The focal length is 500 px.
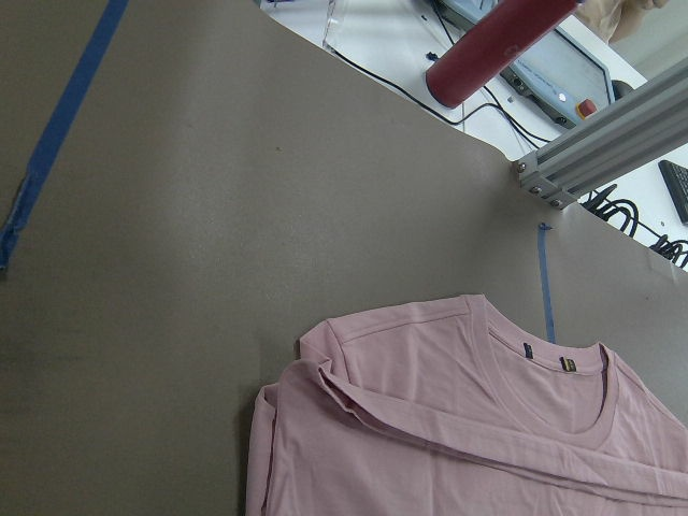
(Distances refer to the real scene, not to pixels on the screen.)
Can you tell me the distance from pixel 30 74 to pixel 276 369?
20.6 centimetres

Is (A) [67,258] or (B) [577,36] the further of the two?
(B) [577,36]

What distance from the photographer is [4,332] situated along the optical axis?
0.216 m

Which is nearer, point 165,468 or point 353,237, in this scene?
point 165,468

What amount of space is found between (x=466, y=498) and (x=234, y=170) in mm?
255

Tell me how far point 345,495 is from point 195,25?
0.313 metres

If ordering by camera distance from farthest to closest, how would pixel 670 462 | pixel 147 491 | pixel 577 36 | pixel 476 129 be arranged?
pixel 577 36, pixel 476 129, pixel 670 462, pixel 147 491

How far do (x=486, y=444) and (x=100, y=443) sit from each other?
24.6cm

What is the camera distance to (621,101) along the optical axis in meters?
0.414

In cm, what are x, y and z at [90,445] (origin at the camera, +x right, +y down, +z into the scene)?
(-11.1, 8.1, 21.8)

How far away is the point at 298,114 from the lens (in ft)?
1.193

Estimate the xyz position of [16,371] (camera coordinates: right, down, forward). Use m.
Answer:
(-0.140, 0.047, 0.213)

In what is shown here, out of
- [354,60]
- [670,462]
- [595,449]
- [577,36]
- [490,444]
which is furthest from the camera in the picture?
[577,36]

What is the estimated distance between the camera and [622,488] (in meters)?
0.410

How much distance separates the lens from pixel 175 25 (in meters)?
0.330

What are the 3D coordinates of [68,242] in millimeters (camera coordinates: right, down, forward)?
(-135, -9, 244)

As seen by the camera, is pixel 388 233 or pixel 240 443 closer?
pixel 240 443

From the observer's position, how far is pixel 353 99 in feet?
1.328

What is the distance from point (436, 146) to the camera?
44.5 cm

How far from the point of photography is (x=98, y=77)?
28.5 cm

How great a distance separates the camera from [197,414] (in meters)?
0.248

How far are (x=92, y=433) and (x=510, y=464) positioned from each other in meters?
0.271

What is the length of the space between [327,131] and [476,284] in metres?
0.170
